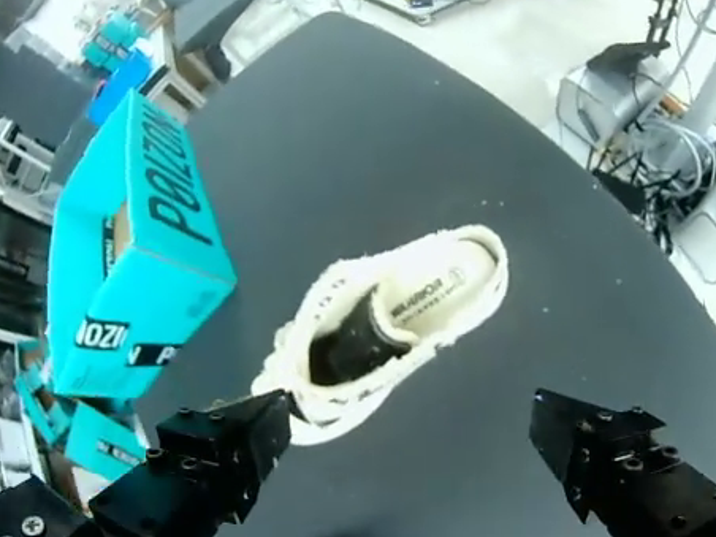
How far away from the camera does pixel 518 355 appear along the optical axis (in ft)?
0.834

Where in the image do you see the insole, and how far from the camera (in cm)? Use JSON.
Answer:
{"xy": [431, 306], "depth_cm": 26.8}

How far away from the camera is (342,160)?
14.93 inches

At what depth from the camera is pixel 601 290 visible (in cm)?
23.9

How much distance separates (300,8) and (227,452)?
2511mm

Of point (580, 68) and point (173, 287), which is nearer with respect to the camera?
point (173, 287)

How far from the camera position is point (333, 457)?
290 mm

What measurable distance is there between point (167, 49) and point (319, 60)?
103.0 centimetres

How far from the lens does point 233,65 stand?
1.037m

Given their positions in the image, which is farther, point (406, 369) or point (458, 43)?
point (458, 43)

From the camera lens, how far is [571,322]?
0.798 ft

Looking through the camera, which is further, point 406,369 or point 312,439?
point 312,439

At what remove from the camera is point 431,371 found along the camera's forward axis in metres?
0.279

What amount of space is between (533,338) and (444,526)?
0.195 m

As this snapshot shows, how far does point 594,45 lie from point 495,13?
22.02 inches

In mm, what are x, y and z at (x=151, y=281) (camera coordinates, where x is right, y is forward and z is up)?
(-210, 291, -10)

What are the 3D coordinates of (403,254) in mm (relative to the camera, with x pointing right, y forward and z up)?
(34, 252, 11)

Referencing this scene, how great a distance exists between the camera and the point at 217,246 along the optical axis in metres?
0.400
